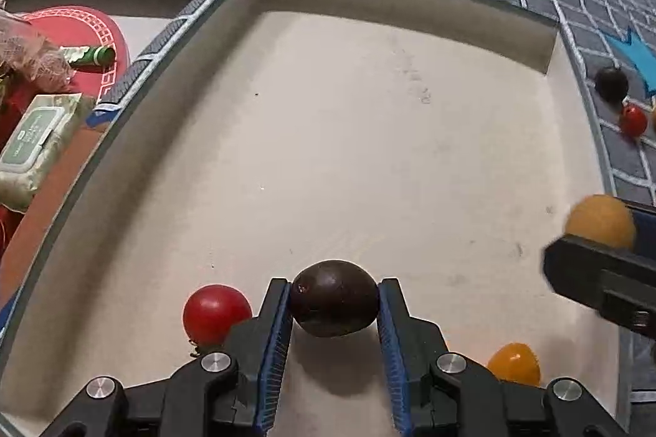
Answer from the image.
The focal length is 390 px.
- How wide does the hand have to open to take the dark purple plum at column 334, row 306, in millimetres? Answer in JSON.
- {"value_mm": 27}
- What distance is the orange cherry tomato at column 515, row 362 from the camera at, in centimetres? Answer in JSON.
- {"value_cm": 11}
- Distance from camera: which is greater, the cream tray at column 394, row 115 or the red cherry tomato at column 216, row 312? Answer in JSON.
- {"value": "cream tray"}
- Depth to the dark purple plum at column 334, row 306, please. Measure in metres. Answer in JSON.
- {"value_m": 0.11}
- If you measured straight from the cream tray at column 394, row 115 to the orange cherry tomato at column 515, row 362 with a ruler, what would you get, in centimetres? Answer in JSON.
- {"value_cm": 13}
